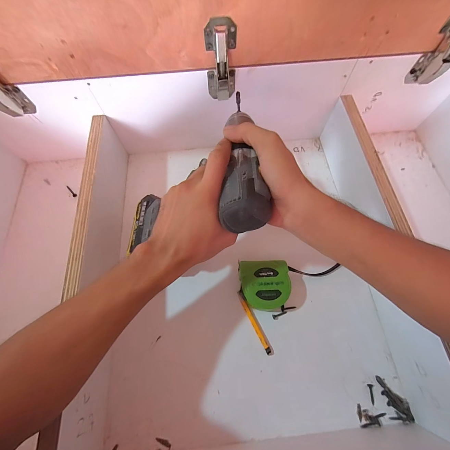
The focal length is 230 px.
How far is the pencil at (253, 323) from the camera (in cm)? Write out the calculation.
Opposite edges: (238, 291), (271, 355)
Real size across the view ≈ 11.0 cm
Apparent size = √((271 − 238)² + (355 − 291)²) = 72 px
Depth = focal length × real size / apparent size = 230 × 11.0 / 72 = 35.1 cm
